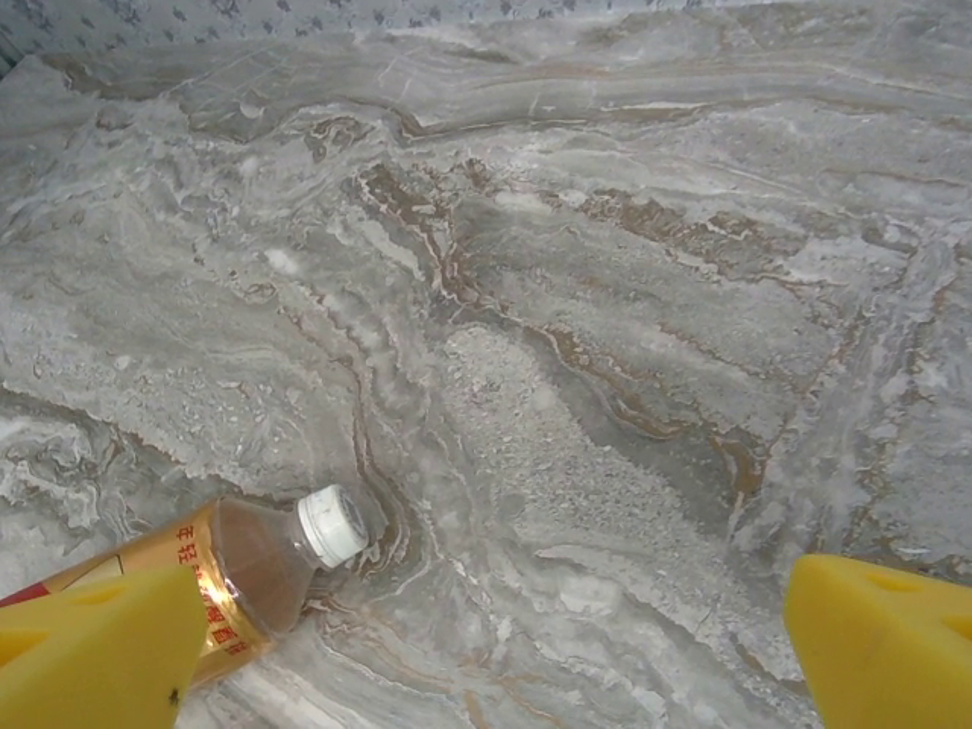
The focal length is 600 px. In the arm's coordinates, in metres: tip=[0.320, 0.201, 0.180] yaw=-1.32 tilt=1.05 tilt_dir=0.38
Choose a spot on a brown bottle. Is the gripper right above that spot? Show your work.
Brown bottle: at (254, 555)
Spot straight below the gripper: (586, 687)
Error right in the image ≈ -0.116 m
Error up in the image ≈ 0.043 m
Image right, in the arm's axes = (cos(yaw), sin(yaw)) = (cos(-1.32), sin(-1.32)) = (0.248, -0.969)
Image up, in the arm's axes = (-sin(yaw), cos(yaw)) = (0.969, 0.248)
Move = error right · image right + error up · image up = -0.116 · (0.248, -0.969) + 0.043 · (0.969, 0.248) = (0.013, 0.123) m
New position = tip + move = (0.320, 0.201) + (0.013, 0.123) = (0.333, 0.324) m
Length of the move = √(0.013² + 0.123²) = 0.124 m
Lined up (within 0.02 m)? 0.124 ≥ 0.02, so no
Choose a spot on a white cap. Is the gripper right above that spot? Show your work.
White cap: at (331, 523)
Spot straight below the gripper: (586, 687)
Error right in the image ≈ -0.089 m
Error up in the image ≈ 0.056 m
Image right, in the arm's axes = (cos(yaw), sin(yaw)) = (cos(-1.32), sin(-1.32)) = (0.248, -0.969)
Image up, in the arm's axes = (-sin(yaw), cos(yaw)) = (0.969, 0.248)
Move = error right · image right + error up · image up = -0.089 · (0.248, -0.969) + 0.056 · (0.969, 0.248) = (0.032, 0.100) m
New position = tip + move = (0.320, 0.201) + (0.032, 0.100) = (0.352, 0.301) m
Length of the move = √(0.032² + 0.100²) = 0.105 m
Lined up (within 0.02 m)? 0.105 ≥ 0.02, so no
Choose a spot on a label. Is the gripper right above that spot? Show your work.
Label: at (184, 542)
Spot straight below the gripper: (586, 687)
Error right in the image ≈ -0.136 m
Error up in the image ≈ 0.045 m
Image right, in the arm's axes = (cos(yaw), sin(yaw)) = (cos(-1.32), sin(-1.32)) = (0.248, -0.969)
Image up, in the arm's axes = (-sin(yaw), cos(yaw)) = (0.969, 0.248)
Move = error right · image right + error up · image up = -0.136 · (0.248, -0.969) + 0.045 · (0.969, 0.248) = (0.010, 0.143) m
New position = tip + move = (0.320, 0.201) + (0.010, 0.143) = (0.330, 0.344) m
Length of the move = √(0.010² + 0.143²) = 0.143 m
Lined up (within 0.02 m)? 0.143 ≥ 0.02, so no
